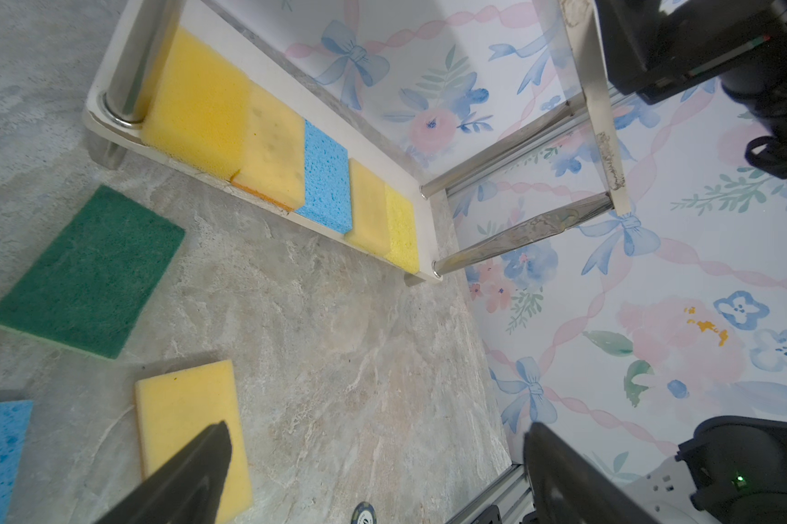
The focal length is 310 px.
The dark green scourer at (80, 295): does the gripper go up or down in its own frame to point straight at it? Down.
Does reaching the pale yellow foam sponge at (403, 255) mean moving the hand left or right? Right.
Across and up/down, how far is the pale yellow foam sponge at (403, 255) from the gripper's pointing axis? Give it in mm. Right 45 mm, down 106 mm.
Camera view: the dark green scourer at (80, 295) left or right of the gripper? Left.
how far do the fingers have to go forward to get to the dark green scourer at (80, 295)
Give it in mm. 129 mm.
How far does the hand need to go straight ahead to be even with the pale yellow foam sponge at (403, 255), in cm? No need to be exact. 35 cm.
